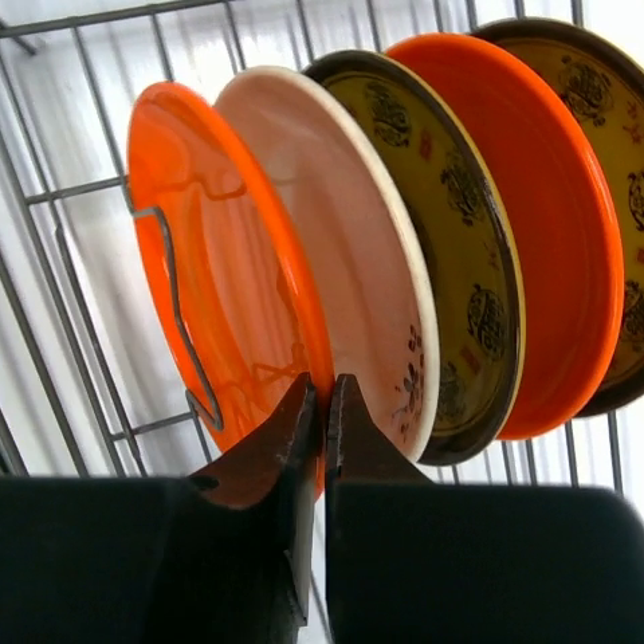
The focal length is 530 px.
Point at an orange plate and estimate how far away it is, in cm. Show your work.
Pixel: (533, 146)
Endpoints: (474, 39), (581, 407)
Size in pixels = √((581 - 474)² + (407 - 39)²) = 383 px
Physical size ≈ 11.3 cm
Depth = focal length · physical size / size in pixels = 530 · 11.3 / 383 = 15.6 cm
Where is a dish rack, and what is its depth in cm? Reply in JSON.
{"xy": [23, 66], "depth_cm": 22.1}
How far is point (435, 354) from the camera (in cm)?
13.0
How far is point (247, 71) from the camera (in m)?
0.15
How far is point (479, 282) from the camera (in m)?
0.14
